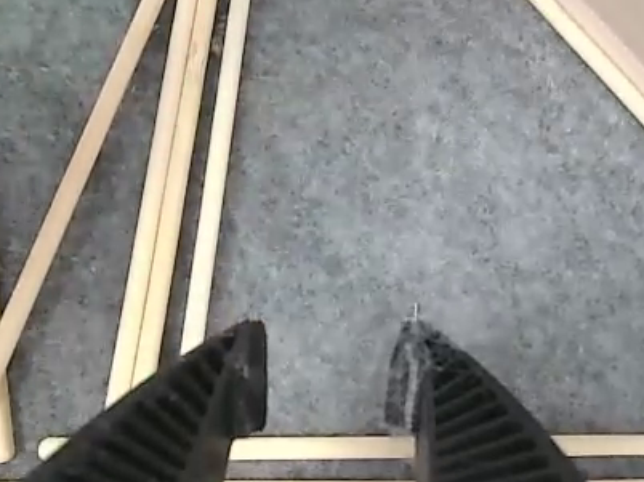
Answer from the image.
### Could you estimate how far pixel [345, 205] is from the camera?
Relative to the camera, pixel [345, 205] sits at a depth of 8.1 inches.

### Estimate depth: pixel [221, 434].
Along the camera's viewing axis, pixel [221, 434] is 4.4 inches out.

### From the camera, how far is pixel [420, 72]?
Pixel [420, 72] lies at roughly 8.5 inches from the camera.

